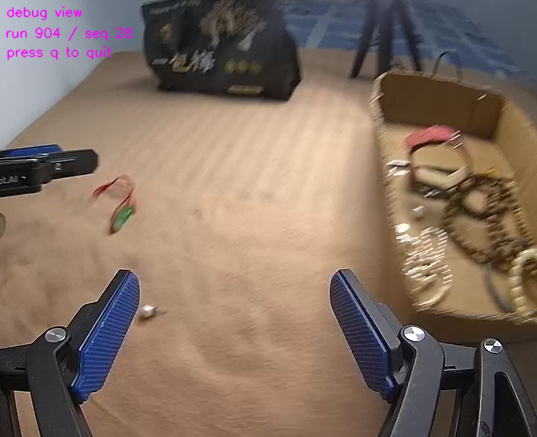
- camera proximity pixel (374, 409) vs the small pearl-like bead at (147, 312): Pixel (374, 409).
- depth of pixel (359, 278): 8 inches.
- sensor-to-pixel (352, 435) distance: 5 inches.
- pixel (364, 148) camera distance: 12 inches.
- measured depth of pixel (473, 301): 7 inches.
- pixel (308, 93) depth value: 15 inches.
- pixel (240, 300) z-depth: 8 inches.
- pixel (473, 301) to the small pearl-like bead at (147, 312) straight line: 9 inches.
